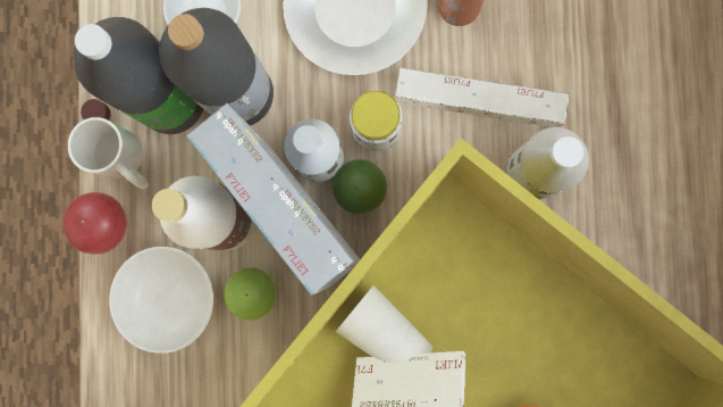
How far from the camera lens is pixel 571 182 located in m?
0.939

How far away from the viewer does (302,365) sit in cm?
108.8

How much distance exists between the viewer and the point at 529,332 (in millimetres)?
1083

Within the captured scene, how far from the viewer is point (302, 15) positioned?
1.109 m

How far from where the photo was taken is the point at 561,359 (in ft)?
3.545

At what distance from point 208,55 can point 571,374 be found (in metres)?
0.579

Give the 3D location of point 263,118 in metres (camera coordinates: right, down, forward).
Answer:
(-0.123, -0.107, 1.113)

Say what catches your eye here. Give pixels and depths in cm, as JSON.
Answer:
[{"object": "mug", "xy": [102, 148], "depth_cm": 111.2}, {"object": "box", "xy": [274, 200], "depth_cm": 81.3}, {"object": "jar", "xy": [376, 121], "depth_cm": 100.6}]

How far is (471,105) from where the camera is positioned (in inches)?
42.06

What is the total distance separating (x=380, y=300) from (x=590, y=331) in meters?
0.259

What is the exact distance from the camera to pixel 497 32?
3.646 ft

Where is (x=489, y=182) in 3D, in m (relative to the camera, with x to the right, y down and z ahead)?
(0.131, -0.022, 0.915)

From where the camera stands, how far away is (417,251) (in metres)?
1.093
